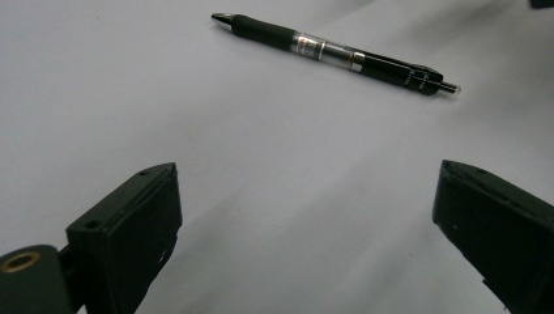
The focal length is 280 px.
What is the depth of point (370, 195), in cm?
12.7
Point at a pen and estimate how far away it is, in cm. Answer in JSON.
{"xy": [414, 76], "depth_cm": 15.4}
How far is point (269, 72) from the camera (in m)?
0.163
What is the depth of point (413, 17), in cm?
19.5
